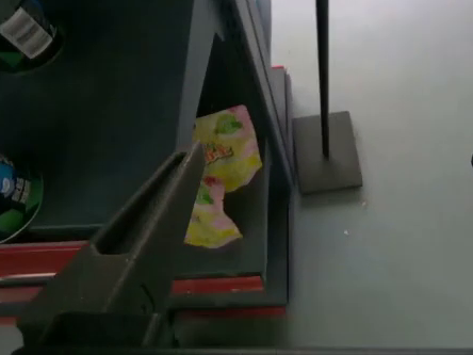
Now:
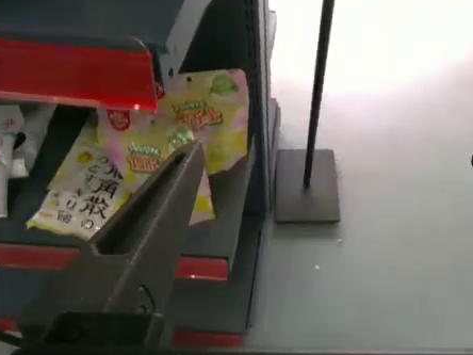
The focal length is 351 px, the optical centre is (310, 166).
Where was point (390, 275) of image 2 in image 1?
[415, 231]
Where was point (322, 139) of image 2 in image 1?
[335, 98]
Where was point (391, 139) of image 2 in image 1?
[407, 89]
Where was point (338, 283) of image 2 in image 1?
[366, 243]
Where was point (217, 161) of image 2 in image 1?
[235, 182]
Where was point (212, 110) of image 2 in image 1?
[221, 146]
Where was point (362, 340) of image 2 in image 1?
[394, 293]
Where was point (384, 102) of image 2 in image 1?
[396, 48]
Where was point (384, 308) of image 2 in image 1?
[411, 262]
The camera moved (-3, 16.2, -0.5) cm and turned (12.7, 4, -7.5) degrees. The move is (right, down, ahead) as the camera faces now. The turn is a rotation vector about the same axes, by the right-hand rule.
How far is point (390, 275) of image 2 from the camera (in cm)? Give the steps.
Match in image 1: (415, 231)
Lens distortion: small
Without the rotation = (415, 231) rotated by (-12.7, -4, 7.5) degrees = (380, 327)
Shift in y = 327 − 275 = 52 px
Pixels from centre = 327 − 166 = 161 px
Depth = (focal length × move down − pixels from centre × move ahead) ÷ shift = (351 × 16.2 − 161 × (-0.5)) ÷ 52 = (5686.2 − (-80.5)) ÷ 52 = 5766.7 ÷ 52 = 110.9 cm
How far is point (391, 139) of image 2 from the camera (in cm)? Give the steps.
Match in image 1: (407, 89)
Lens distortion: small
Without the rotation = (407, 89) rotated by (-12.7, -4, 7.5) degrees = (383, 180)
Shift in y = 180 − 139 = 41 px
Pixels from centre = 180 − 166 = 14 px
Depth = (focal length × move down − pixels from centre × move ahead) ÷ shift = (351 × 16.2 − 14 × (-0.5)) ÷ 41 = (5686.2 − (-7)) ÷ 41 = 5693.2 ÷ 41 = 138.9 cm
